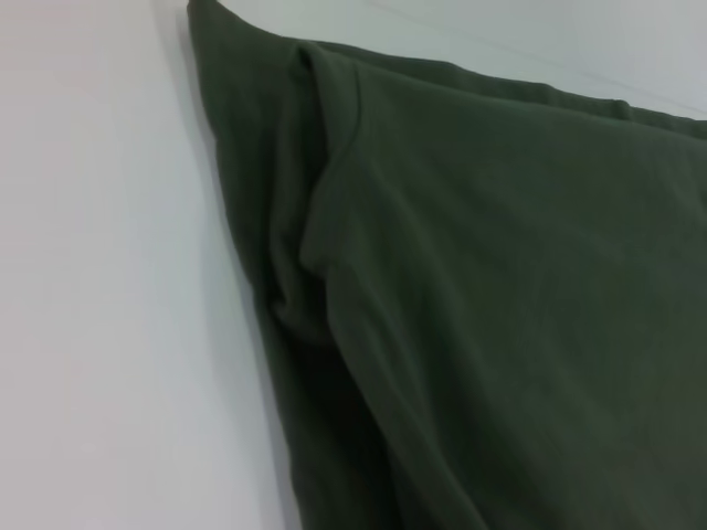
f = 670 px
Query: point (x=361, y=341) vs the shirt near (x=497, y=310), which is further away
1. the shirt near (x=497, y=310) 2. point (x=361, y=341)
Result: 1. the shirt near (x=497, y=310)
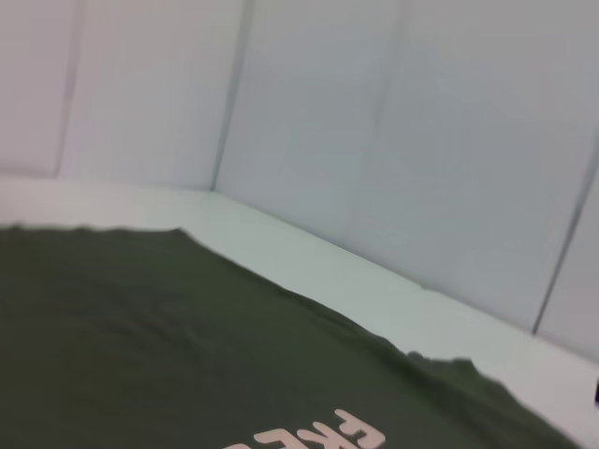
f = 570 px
Query: point (x=112, y=274) vs the shirt near (x=187, y=346), which is further away
1. the shirt near (x=187, y=346) 2. point (x=112, y=274)
Result: 2. point (x=112, y=274)
